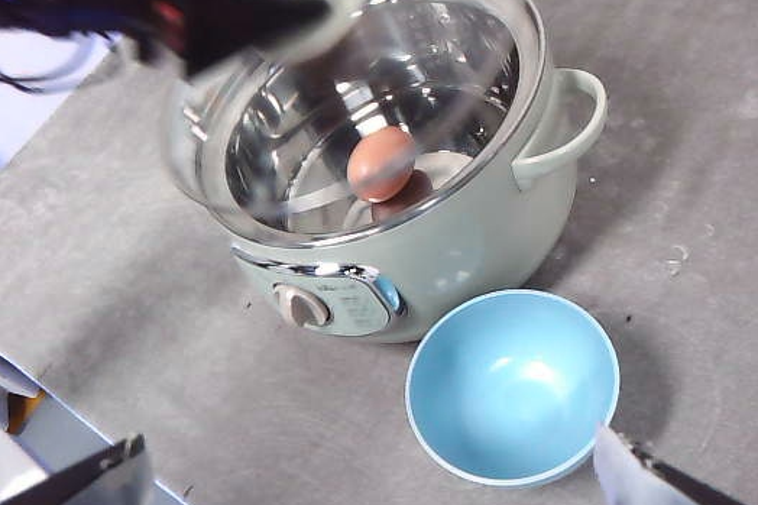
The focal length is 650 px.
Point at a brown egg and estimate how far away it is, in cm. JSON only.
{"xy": [379, 165], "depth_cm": 44.4}
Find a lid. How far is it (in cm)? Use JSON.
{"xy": [437, 61], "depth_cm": 45.4}
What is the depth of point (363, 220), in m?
0.502
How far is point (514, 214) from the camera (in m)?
0.377
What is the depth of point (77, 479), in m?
0.106
